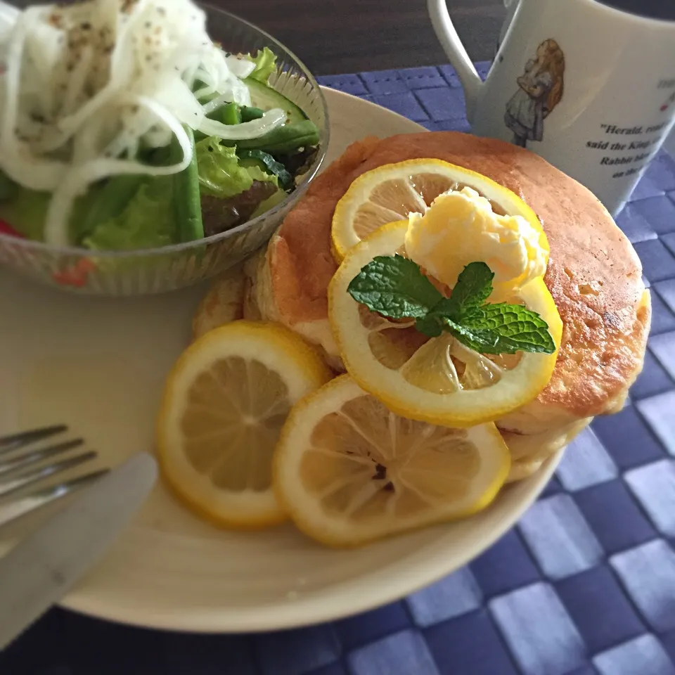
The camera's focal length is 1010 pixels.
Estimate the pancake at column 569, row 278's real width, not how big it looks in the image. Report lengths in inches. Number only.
4.0
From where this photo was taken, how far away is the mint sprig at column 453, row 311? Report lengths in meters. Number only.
0.242
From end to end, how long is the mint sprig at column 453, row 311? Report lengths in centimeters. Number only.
5.0
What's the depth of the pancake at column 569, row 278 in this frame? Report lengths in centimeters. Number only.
27.5
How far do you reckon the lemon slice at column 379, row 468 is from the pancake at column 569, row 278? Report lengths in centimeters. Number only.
7.5
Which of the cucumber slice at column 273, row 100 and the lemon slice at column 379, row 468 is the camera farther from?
cucumber slice
